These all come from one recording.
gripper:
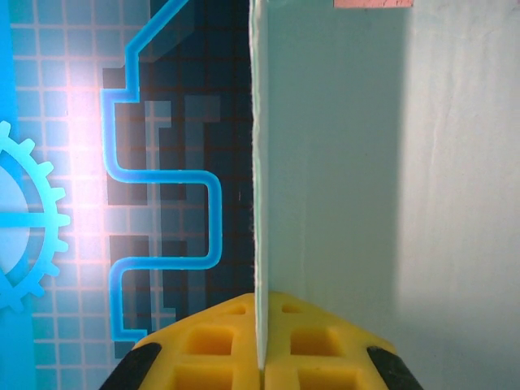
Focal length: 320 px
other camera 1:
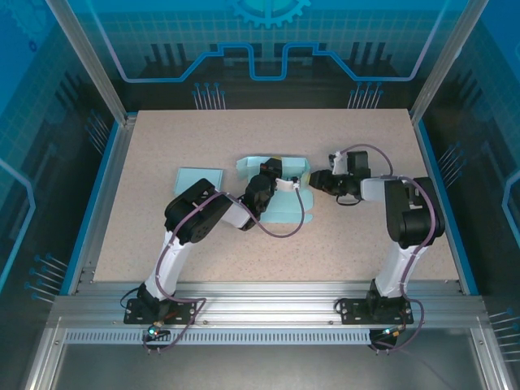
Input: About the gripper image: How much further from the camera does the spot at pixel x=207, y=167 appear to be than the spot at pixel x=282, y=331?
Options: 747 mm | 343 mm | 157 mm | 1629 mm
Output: 343 mm
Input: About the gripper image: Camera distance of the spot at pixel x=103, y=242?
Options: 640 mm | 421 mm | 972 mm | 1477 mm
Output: 421 mm
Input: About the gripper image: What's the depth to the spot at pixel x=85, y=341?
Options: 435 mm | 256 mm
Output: 435 mm
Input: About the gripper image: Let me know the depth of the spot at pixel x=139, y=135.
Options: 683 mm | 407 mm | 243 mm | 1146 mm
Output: 407 mm
